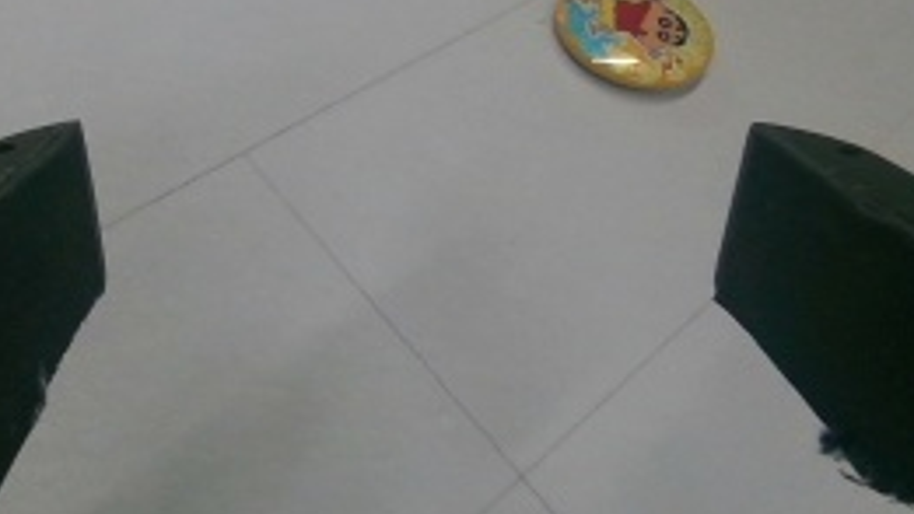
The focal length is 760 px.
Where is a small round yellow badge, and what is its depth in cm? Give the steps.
Position in the image: (632, 26)
Edges: (558, 6), (710, 57)
Size in the image = √((710 - 558)² + (57 - 6)²) = 160 px
Actual size ≈ 4.3 cm
Depth = focal length × actual size / size in the image = 760 × 4.3 / 160 = 20.4 cm
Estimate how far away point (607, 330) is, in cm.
16.5
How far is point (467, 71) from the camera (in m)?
0.199
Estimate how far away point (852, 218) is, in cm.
7.4
